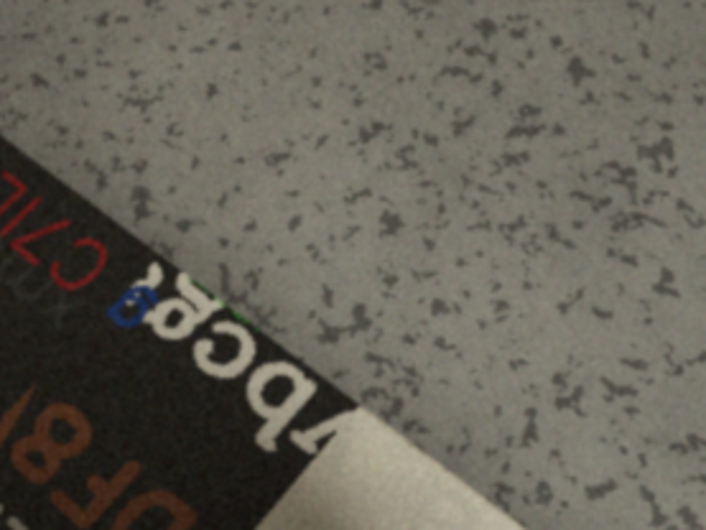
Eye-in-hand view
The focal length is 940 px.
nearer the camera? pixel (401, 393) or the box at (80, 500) That would be the box at (80, 500).
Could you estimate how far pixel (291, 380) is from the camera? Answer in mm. The depth is 167 mm.
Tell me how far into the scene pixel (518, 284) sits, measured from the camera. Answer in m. Its depth is about 0.227 m.
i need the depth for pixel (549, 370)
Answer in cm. The depth is 21.7 cm.
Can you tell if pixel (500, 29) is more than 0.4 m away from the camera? no
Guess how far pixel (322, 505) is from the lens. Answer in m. Close to 0.157 m.
